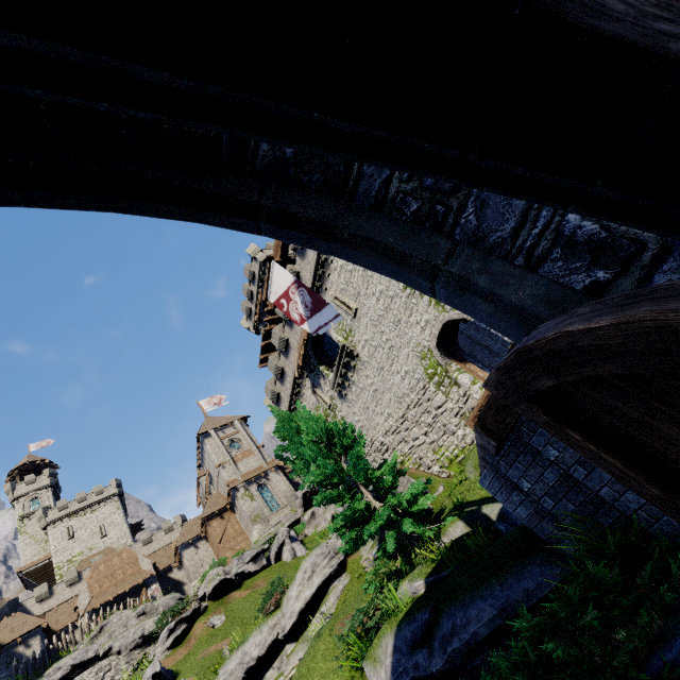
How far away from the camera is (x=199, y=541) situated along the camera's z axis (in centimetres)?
3909

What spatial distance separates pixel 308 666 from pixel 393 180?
1386 centimetres

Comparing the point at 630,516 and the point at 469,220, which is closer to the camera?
the point at 469,220

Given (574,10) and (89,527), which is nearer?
(574,10)

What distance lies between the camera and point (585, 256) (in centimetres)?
203

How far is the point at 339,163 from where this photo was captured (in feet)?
9.04

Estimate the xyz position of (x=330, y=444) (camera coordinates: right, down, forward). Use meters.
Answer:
(-0.39, 4.55, 14.79)

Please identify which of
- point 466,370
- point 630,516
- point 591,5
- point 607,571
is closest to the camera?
point 591,5

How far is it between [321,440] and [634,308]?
13780 millimetres

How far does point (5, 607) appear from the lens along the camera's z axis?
4131 centimetres

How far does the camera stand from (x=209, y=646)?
19.2 m

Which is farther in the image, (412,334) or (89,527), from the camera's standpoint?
(89,527)

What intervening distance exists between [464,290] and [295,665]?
1475 centimetres

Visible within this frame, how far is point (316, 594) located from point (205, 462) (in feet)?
114

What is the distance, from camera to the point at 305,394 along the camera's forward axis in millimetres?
29000

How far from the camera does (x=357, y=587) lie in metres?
13.9

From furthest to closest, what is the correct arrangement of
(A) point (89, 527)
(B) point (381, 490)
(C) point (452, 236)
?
1. (A) point (89, 527)
2. (B) point (381, 490)
3. (C) point (452, 236)

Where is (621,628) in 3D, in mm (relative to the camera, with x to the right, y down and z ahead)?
(3313, 3400, 4008)

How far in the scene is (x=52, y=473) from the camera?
63.1 meters

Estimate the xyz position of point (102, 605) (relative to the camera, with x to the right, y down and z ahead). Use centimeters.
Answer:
(-2292, 2558, 3281)

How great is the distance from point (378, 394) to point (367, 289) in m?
6.86

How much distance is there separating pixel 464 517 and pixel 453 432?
6.73m

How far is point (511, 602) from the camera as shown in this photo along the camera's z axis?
5.92 meters
